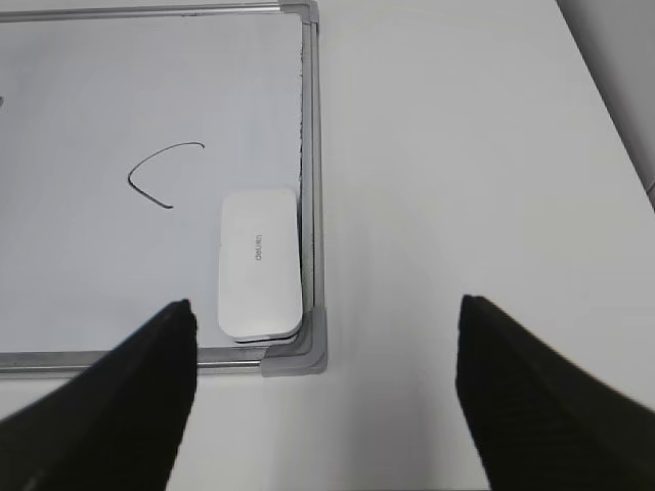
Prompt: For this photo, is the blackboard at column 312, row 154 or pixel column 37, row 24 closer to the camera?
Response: Looks like the blackboard at column 312, row 154.

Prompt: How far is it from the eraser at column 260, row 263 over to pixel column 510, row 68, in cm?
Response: Close to 33 cm.

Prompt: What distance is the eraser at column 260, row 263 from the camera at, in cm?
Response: About 38 cm.

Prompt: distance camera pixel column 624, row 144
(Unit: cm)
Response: 48 cm or so.

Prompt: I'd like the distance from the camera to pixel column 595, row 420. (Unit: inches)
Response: It's roughly 3 in from the lens.

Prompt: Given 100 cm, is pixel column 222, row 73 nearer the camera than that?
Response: Yes.

